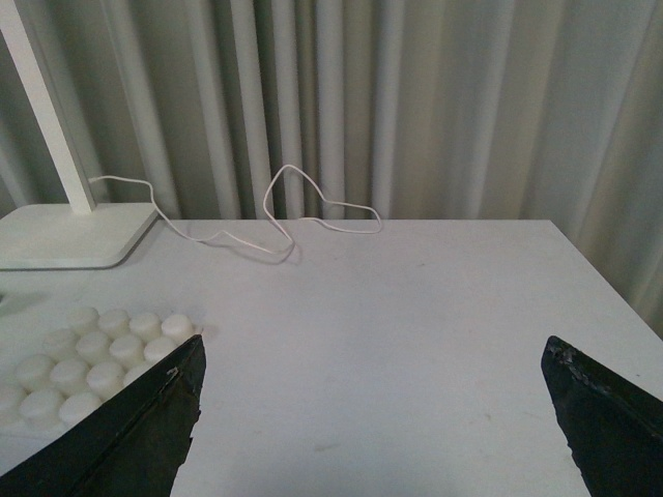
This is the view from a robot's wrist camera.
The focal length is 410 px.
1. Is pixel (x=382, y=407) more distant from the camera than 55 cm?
Nope
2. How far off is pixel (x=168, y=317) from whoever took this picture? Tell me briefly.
Depth: 42.0 cm.
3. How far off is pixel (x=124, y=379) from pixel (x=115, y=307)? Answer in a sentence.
I'd say 14.0 cm.
